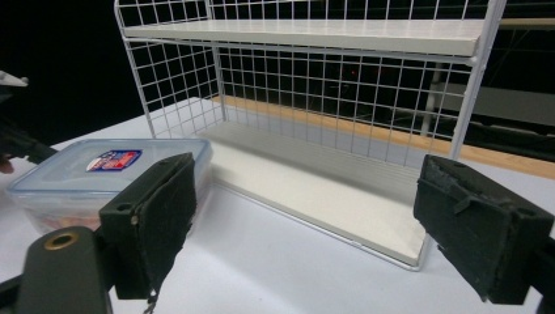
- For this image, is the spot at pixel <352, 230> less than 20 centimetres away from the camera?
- No.
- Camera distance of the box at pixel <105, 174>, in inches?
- 12.3 inches.
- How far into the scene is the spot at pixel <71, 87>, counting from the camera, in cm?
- 72.2 centimetres.
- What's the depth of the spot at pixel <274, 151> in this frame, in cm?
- 44.6 centimetres.
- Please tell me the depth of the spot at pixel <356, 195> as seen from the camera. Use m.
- 0.337 metres.
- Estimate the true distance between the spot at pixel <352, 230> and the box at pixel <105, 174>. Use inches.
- 10.7 inches.
